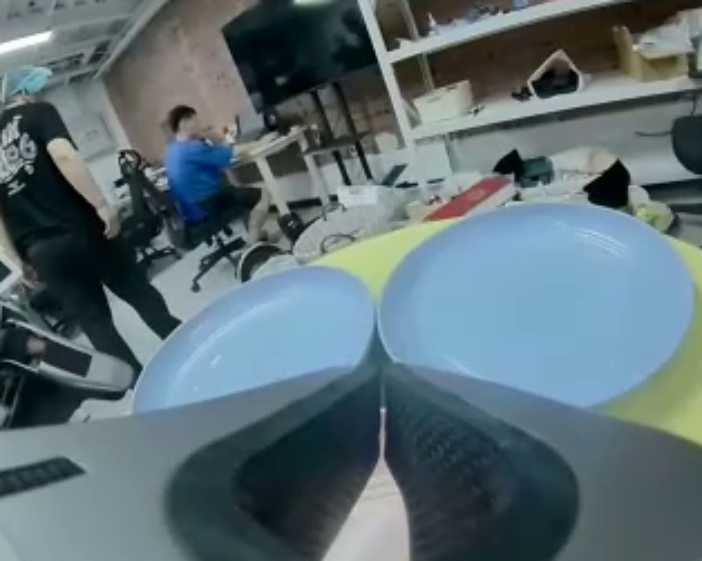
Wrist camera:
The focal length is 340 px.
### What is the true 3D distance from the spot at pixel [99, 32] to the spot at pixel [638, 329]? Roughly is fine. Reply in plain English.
Around 5.28 m.

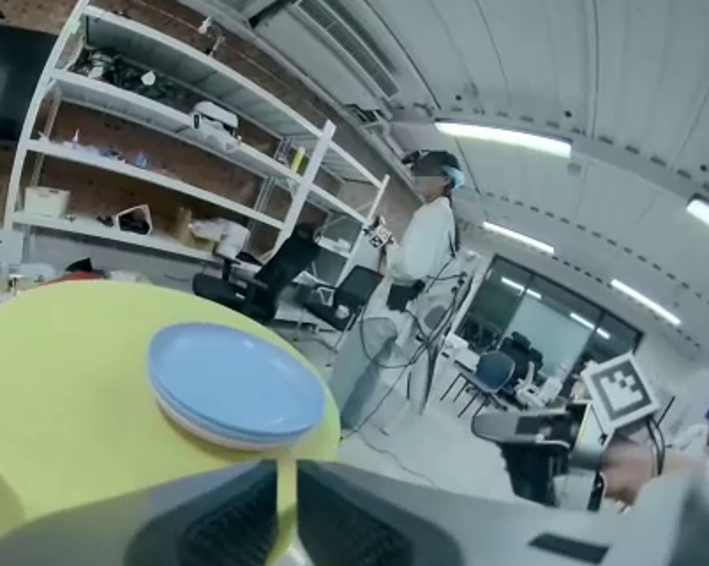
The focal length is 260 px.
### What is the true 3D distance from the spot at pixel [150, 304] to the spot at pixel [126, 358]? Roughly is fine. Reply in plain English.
Around 0.22 m.

